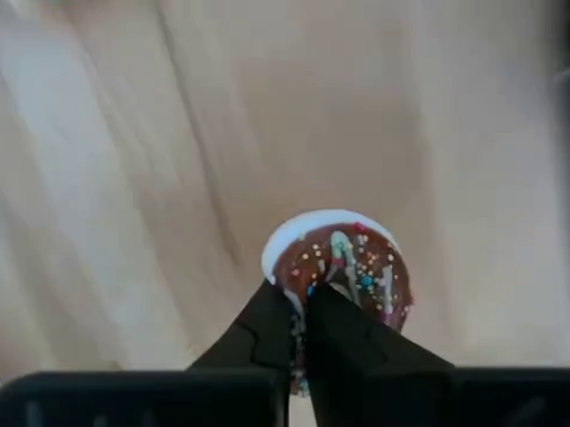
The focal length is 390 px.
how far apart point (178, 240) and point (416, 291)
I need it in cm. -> 8.4
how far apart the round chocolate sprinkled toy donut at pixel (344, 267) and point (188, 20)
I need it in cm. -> 8.3
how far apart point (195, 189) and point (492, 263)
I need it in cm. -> 10.5
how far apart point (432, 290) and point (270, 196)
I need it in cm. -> 6.7
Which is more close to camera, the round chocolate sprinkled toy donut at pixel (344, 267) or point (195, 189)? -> round chocolate sprinkled toy donut at pixel (344, 267)
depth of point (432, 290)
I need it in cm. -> 13.9
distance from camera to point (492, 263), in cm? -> 14.0
